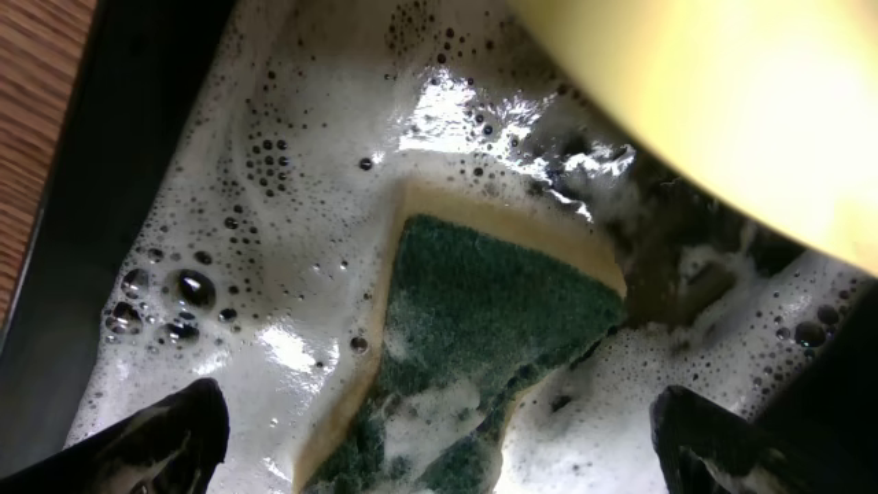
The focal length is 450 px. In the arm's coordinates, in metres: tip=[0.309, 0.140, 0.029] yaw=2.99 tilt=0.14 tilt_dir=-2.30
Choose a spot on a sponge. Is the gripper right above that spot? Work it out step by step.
Sponge: at (491, 313)
Spot straight below the gripper: (433, 386)
Gap right in the image: about 0.012 m
Gap up in the image: about 0.019 m
Image right, in the arm's axes = (cos(yaw), sin(yaw)) = (cos(2.99), sin(2.99)) = (-0.989, 0.151)
Image up, in the arm's axes = (-sin(yaw), cos(yaw)) = (-0.151, -0.989)
Move = gap right * image right + gap up * image up = 0.012 * (-0.989, 0.151) + 0.019 * (-0.151, -0.989) = (-0.015, -0.017) m
New position = tip + move = (0.309, 0.140) + (-0.015, -0.017) = (0.294, 0.123) m
Distance to move = sqrt((-0.015)^2 + (-0.017)^2) = 0.023 m
Lined up (within 0.02 m)? 0.023 >= 0.02, so no
